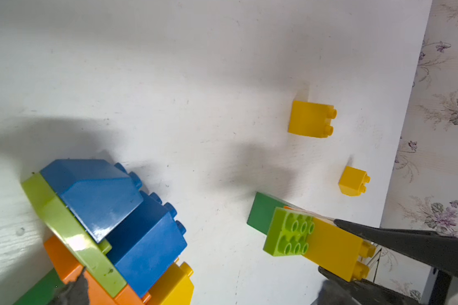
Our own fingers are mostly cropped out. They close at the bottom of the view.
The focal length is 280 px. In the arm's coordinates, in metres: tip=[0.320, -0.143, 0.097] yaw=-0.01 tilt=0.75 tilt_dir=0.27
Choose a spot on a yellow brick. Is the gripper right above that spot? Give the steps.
Yellow brick: pixel (333, 248)
Spot straight below the gripper: (123, 222)
Error right in the image ≈ 0.155 m
Error up in the image ≈ -0.065 m
Image right, in the arm's axes = (cos(yaw), sin(yaw)) = (cos(-0.01), sin(-0.01)) = (1.000, -0.010)
Image up, in the arm's axes = (-sin(yaw), cos(yaw)) = (0.010, 1.000)
Move = error right × image right + error up × image up = 0.155 × (1.000, -0.010) + (-0.065) × (0.010, 1.000) = (0.154, -0.067) m
New position = tip + move = (0.320, -0.143) + (0.154, -0.067) = (0.474, -0.210) m
Length of the move = √(0.154² + (-0.067)²) = 0.168 m
Lined up (within 0.02 m)? 0.168 ≥ 0.02, so no
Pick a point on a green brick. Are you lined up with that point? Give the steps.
Green brick: pixel (261, 211)
Spot straight below the gripper: (123, 222)
Error right in the image ≈ 0.150 m
Error up in the image ≈ -0.062 m, ignoring height (the point only appears above the landing spot because of the viewpoint)
Image right, in the arm's axes = (cos(yaw), sin(yaw)) = (cos(-0.01), sin(-0.01)) = (1.000, -0.010)
Image up, in the arm's axes = (-sin(yaw), cos(yaw)) = (0.010, 1.000)
Move = error right × image right + error up × image up = 0.150 × (1.000, -0.010) + (-0.062) × (0.010, 1.000) = (0.149, -0.064) m
New position = tip + move = (0.320, -0.143) + (0.149, -0.064) = (0.469, -0.207) m
Length of the move = √(0.149² + (-0.064)²) = 0.162 m
Lined up (within 0.02 m)? 0.162 ≥ 0.02, so no
